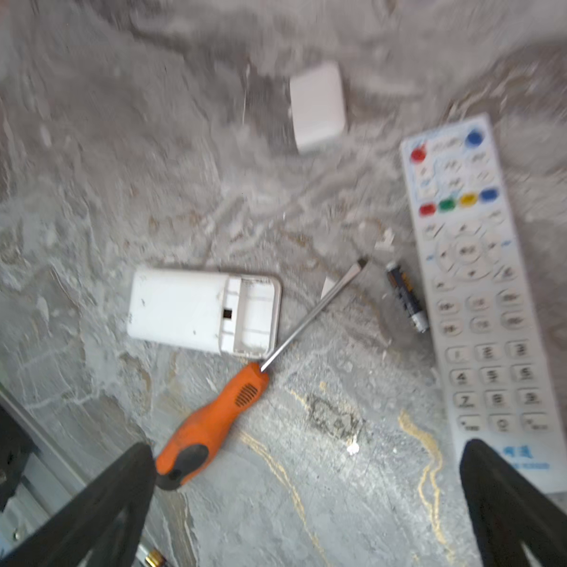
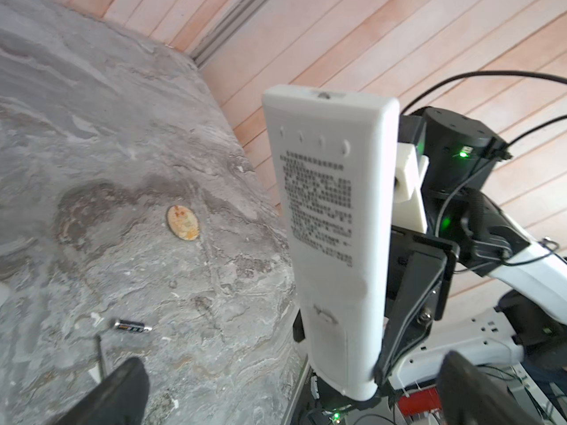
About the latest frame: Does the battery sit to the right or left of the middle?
left

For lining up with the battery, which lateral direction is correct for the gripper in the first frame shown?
right

